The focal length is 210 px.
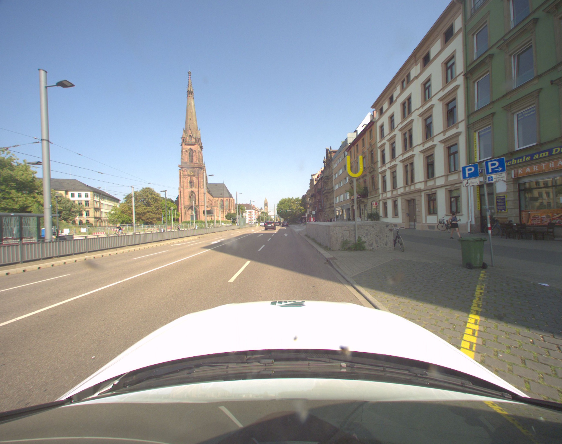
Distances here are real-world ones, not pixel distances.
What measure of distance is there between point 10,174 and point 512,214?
82.8 meters

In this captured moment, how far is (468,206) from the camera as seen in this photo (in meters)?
15.4

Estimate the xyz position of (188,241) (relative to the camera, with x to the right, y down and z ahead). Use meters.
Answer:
(-9.63, 2.04, 21.02)

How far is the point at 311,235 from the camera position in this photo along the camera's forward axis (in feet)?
56.9

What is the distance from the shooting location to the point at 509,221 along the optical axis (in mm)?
12424

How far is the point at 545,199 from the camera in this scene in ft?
42.9

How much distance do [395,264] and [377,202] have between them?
967 inches

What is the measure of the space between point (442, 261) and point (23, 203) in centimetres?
7732

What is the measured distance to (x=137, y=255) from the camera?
37.5 ft

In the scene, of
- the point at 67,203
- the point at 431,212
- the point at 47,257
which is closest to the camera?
the point at 47,257

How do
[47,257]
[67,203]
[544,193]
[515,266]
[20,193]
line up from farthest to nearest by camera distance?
1. [67,203]
2. [20,193]
3. [544,193]
4. [47,257]
5. [515,266]

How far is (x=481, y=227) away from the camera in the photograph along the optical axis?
14.6m

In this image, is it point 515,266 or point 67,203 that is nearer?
point 515,266

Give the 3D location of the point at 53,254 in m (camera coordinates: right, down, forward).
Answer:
(-11.08, 1.61, 10.08)

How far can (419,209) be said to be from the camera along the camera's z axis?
67.6 feet

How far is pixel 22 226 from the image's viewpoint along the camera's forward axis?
17400 millimetres

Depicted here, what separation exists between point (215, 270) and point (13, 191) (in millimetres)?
71916

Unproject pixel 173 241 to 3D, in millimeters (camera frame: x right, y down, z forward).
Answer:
(-10435, 1949, 19617)

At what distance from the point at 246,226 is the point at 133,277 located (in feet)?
176

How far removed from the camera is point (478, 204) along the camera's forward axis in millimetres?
14606

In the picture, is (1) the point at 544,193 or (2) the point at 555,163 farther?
(1) the point at 544,193

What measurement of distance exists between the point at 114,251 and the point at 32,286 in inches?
329
